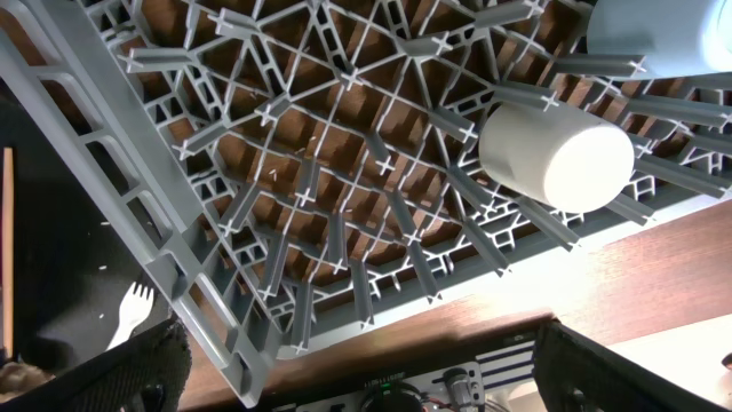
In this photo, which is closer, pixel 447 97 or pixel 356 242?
pixel 447 97

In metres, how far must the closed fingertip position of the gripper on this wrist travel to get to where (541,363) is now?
0.045

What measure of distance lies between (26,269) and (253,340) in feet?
0.706

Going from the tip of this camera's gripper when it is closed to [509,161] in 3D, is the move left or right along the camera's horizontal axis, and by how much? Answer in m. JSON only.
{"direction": "right", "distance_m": 0.102}

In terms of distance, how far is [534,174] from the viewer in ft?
0.759

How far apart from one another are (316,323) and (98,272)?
0.669ft

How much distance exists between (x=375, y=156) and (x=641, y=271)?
0.337 m

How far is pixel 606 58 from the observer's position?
237 millimetres

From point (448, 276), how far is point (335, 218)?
121 millimetres

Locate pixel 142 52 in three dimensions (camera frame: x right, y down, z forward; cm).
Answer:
(-12.1, -8.4, 20.2)

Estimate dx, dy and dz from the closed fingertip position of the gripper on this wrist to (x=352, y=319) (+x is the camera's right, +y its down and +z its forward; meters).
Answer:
(-0.009, 0.070, 0.247)

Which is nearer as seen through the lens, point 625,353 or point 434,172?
point 434,172

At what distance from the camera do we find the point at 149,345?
0.077 meters

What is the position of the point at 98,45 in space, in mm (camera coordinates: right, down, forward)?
(-179, -109, 249)

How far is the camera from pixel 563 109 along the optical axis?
241 millimetres

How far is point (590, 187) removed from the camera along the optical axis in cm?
22.7

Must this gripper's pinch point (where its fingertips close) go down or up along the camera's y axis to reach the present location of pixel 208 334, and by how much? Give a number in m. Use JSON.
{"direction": "down", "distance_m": 0.054}

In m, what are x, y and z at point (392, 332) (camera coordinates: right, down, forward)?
(0.032, 0.135, 0.395)

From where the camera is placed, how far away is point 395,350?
405 mm

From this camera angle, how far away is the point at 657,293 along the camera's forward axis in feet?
1.331

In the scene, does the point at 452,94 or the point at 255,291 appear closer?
the point at 452,94

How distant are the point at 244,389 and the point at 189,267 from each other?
0.339ft

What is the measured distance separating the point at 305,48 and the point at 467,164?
157 millimetres

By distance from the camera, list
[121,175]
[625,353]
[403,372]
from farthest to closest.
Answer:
[625,353], [403,372], [121,175]

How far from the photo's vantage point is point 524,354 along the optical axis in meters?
0.389

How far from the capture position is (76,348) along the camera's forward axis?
36.6cm

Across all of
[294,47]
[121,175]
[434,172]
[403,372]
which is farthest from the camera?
[403,372]
